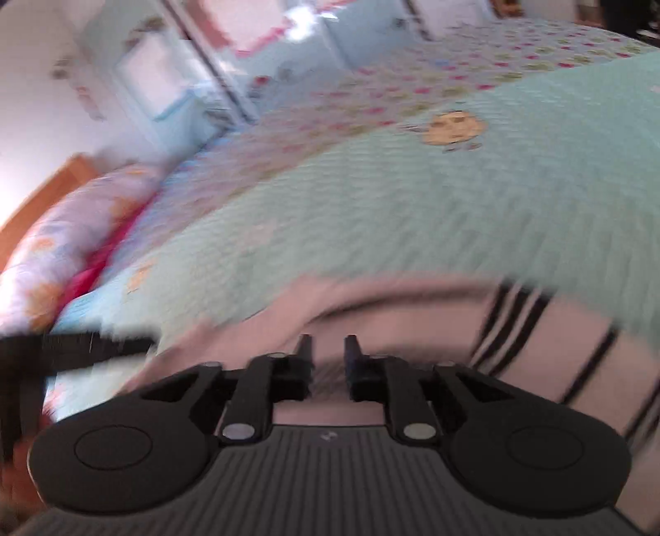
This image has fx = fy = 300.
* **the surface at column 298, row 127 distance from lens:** 26 in
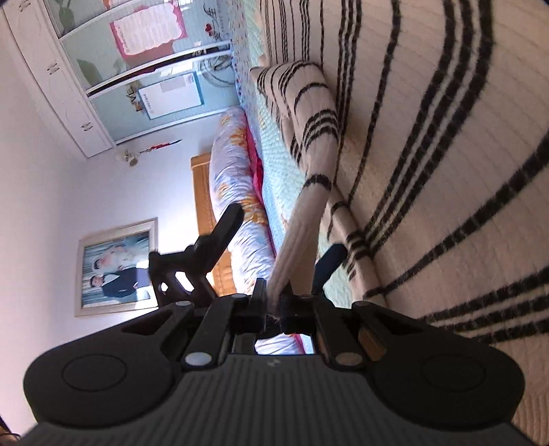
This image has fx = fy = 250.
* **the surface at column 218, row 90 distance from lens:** 88 in
